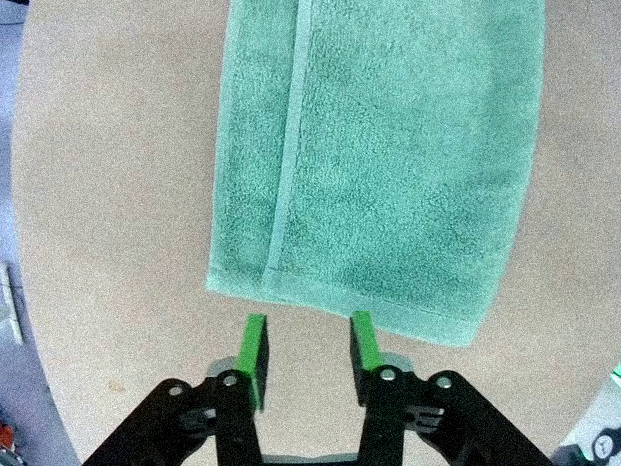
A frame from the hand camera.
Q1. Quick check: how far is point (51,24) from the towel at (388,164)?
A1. Approximately 10.4 inches

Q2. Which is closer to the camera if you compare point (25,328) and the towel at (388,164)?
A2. The towel at (388,164)

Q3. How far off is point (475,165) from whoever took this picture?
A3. Approximately 7.8 inches

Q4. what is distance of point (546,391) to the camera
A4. Approximately 10.3 inches

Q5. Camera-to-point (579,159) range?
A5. Approximately 7.5 inches

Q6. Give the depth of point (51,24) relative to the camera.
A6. Approximately 6.8 inches

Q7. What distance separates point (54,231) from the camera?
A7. Approximately 9.0 inches

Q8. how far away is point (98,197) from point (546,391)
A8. Approximately 16.5 inches

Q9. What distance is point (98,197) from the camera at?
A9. Approximately 8.5 inches

